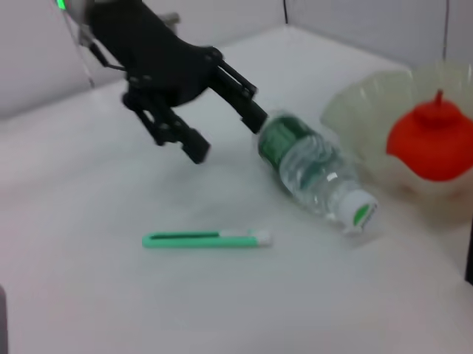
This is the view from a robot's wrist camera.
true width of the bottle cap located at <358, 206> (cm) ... 2.9
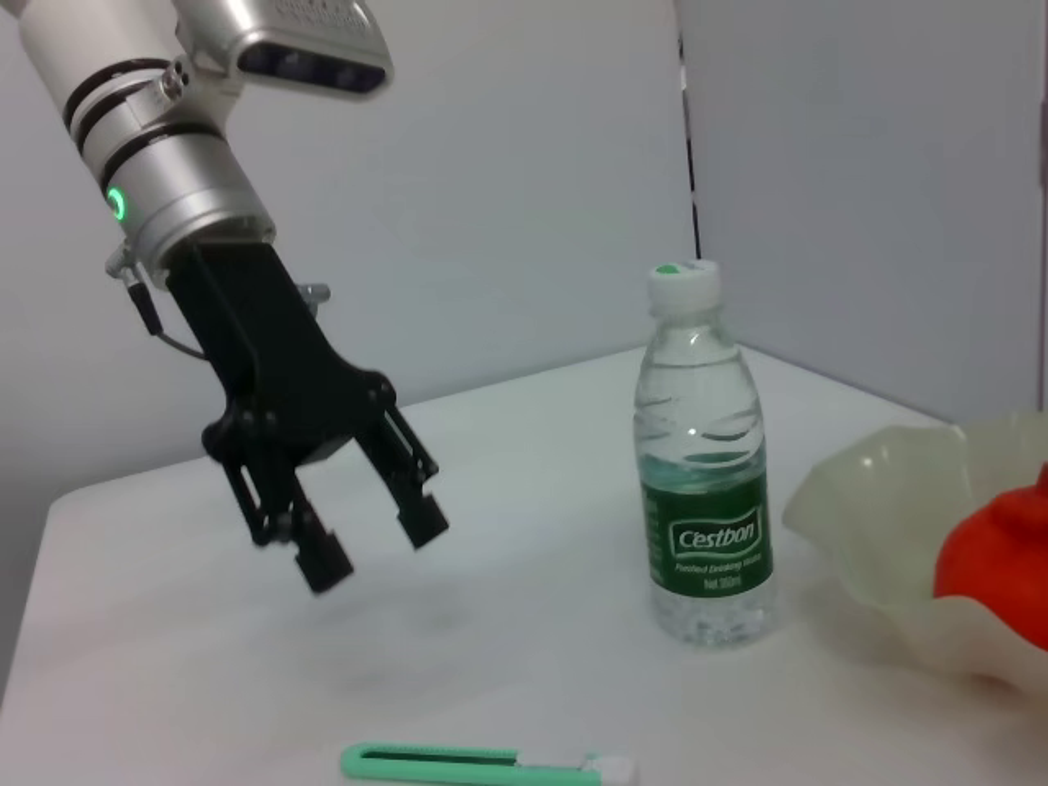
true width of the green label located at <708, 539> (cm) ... 5.5
